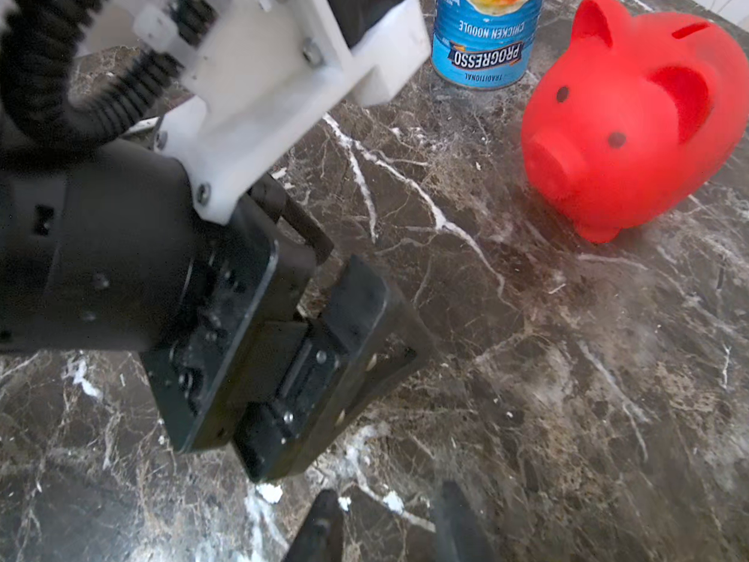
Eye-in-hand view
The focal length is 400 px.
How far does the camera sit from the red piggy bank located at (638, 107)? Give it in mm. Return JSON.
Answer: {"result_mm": 187}
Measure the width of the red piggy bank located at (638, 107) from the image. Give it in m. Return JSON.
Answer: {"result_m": 0.099}
